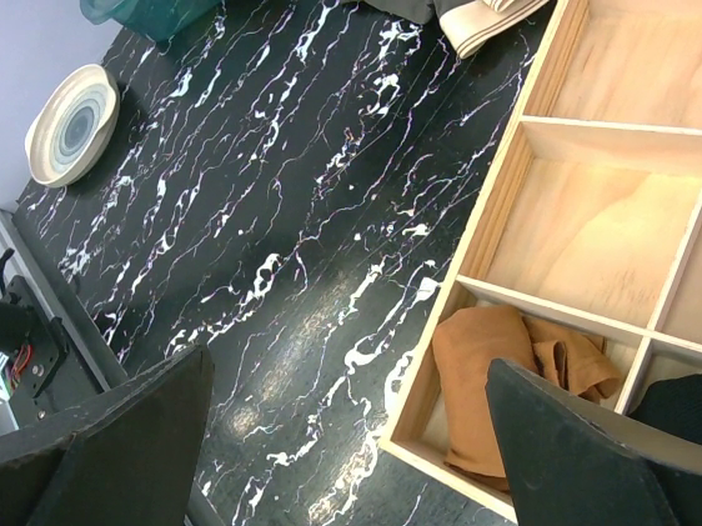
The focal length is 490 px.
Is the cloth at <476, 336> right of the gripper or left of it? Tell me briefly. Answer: Right, that's it.
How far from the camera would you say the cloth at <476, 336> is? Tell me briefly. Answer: Roughly 28 cm.
